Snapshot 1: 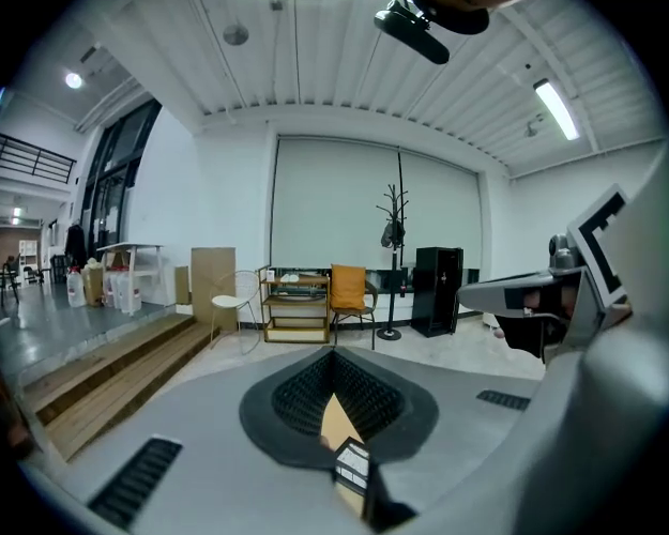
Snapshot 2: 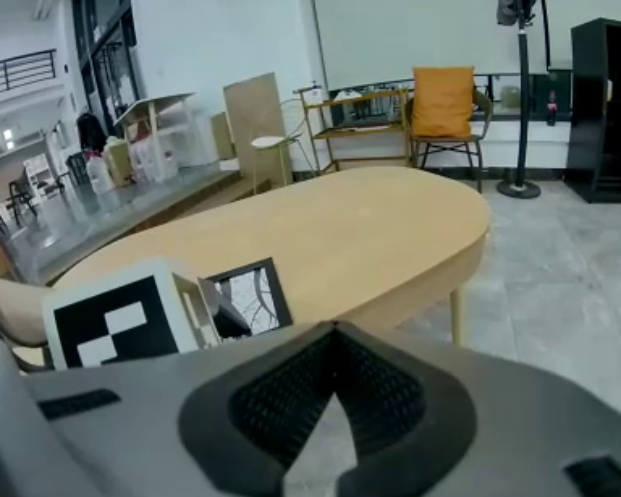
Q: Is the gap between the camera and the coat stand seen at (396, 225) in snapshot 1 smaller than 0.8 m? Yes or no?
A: no
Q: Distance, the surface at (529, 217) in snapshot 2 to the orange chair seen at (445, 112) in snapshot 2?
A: 0.8 m
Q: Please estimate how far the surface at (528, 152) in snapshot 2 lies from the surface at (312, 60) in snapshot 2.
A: 1.8 m
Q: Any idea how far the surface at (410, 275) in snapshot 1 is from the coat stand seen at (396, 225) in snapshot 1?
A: 0.9 m
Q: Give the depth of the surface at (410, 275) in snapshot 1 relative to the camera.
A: 2.2 m
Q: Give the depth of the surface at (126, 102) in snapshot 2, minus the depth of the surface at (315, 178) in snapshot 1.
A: 1.3 m
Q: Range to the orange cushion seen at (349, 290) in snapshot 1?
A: 1.7 m
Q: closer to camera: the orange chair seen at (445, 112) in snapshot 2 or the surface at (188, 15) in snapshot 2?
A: the orange chair seen at (445, 112) in snapshot 2
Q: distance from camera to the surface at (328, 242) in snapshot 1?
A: 2.0 m
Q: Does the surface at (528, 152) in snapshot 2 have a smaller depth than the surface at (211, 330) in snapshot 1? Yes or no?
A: yes
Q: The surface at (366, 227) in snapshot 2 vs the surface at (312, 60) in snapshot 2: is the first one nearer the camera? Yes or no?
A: yes
